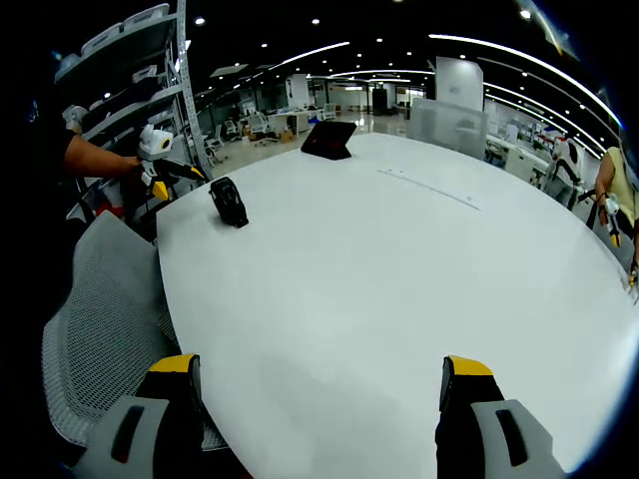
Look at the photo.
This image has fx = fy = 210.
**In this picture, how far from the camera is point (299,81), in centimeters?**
455.0 cm

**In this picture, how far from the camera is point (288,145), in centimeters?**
360.4 cm

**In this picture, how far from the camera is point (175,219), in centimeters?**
47.8 cm

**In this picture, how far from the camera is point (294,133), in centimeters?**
393.9 cm

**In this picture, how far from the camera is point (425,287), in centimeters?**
23.5 cm

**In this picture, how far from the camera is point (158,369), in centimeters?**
7.4 cm

